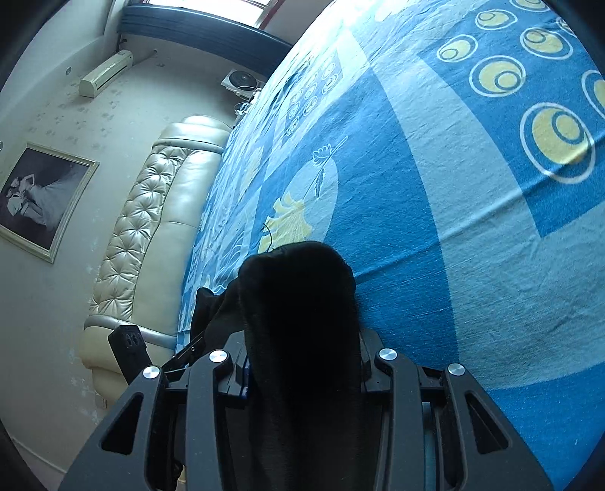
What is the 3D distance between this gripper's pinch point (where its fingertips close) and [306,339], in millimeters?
43

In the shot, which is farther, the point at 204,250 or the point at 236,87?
the point at 236,87

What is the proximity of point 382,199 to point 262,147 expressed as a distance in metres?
0.409

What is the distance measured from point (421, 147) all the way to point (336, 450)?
149mm

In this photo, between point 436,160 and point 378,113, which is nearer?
point 436,160

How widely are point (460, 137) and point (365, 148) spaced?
0.076 m

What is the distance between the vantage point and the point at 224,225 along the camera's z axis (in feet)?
1.838

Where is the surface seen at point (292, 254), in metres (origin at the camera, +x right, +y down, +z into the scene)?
(-0.005, 0.001, 0.093)

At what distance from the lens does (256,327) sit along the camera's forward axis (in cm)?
8.3

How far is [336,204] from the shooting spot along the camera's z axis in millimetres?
162

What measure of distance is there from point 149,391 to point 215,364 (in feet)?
0.091

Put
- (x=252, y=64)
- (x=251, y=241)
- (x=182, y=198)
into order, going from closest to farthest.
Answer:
(x=251, y=241), (x=182, y=198), (x=252, y=64)

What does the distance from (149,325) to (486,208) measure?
1292 millimetres

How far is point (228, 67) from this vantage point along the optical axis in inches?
81.07

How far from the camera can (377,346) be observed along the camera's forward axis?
0.089 meters

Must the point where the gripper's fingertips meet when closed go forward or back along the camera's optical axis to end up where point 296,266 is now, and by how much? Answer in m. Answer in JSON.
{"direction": "back", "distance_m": 0.037}

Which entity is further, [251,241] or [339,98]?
[251,241]

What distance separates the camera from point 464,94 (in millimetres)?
82

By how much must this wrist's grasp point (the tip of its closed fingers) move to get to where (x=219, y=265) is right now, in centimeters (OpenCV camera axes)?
(-18.1, -1.1, 33.2)

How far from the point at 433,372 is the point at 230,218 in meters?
0.494

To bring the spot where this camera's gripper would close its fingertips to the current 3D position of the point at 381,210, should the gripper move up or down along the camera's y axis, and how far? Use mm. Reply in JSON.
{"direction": "up", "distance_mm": 60}

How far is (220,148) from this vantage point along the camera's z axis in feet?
4.923

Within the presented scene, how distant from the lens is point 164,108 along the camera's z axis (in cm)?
167.1

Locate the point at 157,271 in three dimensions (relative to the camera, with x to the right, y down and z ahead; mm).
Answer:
(-797, 99, 1065)

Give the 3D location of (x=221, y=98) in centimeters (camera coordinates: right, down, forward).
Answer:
(-95.3, -174.7, 205.9)

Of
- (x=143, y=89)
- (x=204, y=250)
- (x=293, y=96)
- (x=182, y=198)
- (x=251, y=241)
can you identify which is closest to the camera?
(x=251, y=241)

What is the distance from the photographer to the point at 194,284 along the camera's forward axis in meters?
0.794
